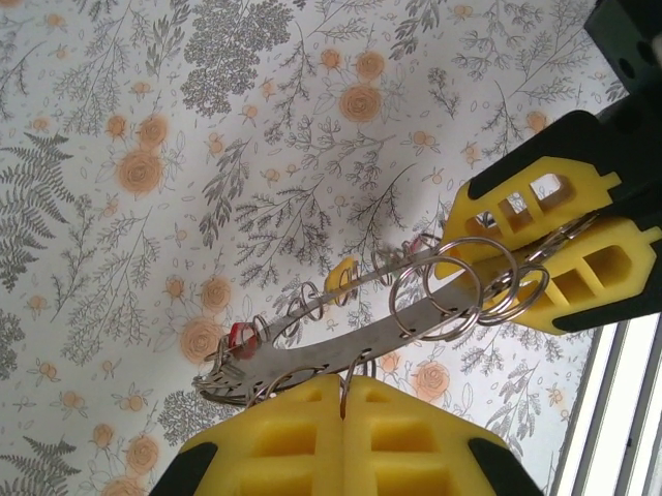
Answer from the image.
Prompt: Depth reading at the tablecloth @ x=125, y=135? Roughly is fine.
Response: 39 cm.

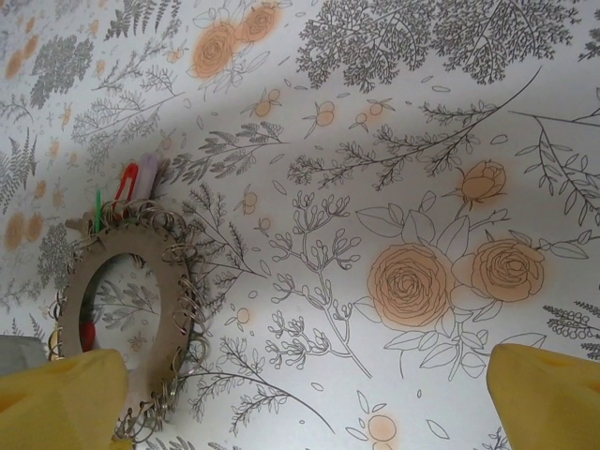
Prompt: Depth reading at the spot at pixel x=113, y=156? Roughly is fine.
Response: 31 cm.

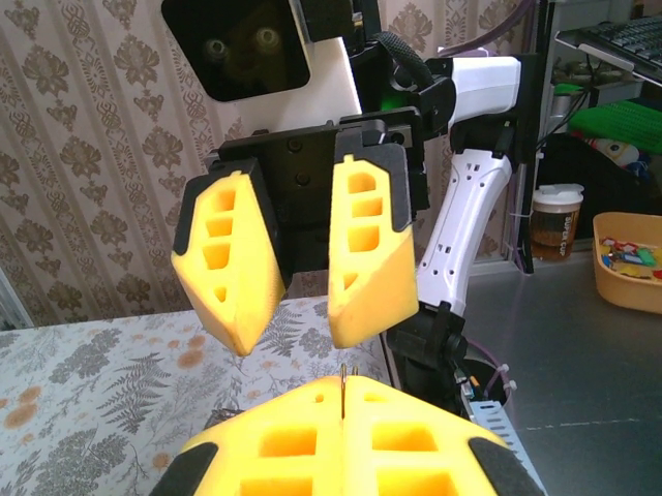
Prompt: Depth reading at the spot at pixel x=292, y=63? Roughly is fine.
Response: 14 cm.

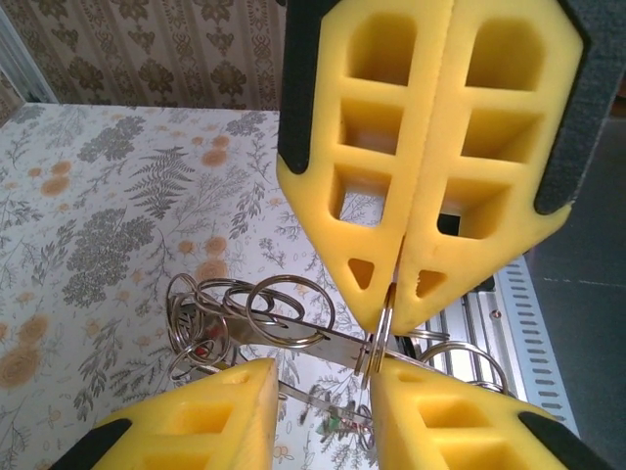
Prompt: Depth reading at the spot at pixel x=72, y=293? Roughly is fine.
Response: 45 cm.

